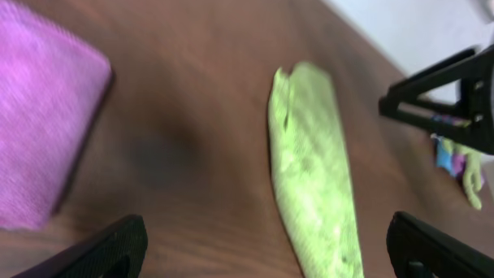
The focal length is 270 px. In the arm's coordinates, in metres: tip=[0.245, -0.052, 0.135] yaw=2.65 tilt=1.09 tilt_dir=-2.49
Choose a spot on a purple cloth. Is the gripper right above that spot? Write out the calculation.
Purple cloth: pixel (54, 70)
Going straight down, the gripper lands at: (141, 247)
Gap right in the picture ≈ -0.084 m
Gap up in the picture ≈ 0.093 m
Picture right, in the arm's axes = (cos(yaw), sin(yaw)) = (cos(2.65), sin(2.65)) = (-0.882, 0.472)
Picture up, in the arm's axes = (-sin(yaw), cos(yaw)) = (-0.472, -0.882)
Move = gap right × picture right + gap up × picture up = -0.084 × (-0.882, 0.472) + 0.093 × (-0.472, -0.882) = (0.030, -0.122) m
Target = tip + move = (0.245, -0.052) + (0.030, -0.122) = (0.275, -0.174) m
Length of the move = √(0.030² + (-0.122)²) = 0.126 m
Lined up (within 0.02 m)? 0.126 ≥ 0.02, so no
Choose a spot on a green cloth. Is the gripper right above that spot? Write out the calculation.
Green cloth: pixel (309, 161)
Going straight down, the gripper lands at: (141, 247)
Gap right in the picture ≈ 0.159 m
Gap up in the picture ≈ 0.099 m
Picture right, in the arm's axes = (cos(yaw), sin(yaw)) = (cos(2.65), sin(2.65)) = (-0.882, 0.472)
Picture up, in the arm's axes = (-sin(yaw), cos(yaw)) = (-0.472, -0.882)
Move = gap right × picture right + gap up × picture up = 0.159 × (-0.882, 0.472) + 0.099 × (-0.472, -0.882) = (-0.187, -0.012) m
Target = tip + move = (0.245, -0.052) + (-0.187, -0.012) = (0.058, -0.064) m
Length of the move = √((-0.187)² + (-0.012)²) = 0.187 m
Lined up (within 0.02 m)? 0.187 ≥ 0.02, so no
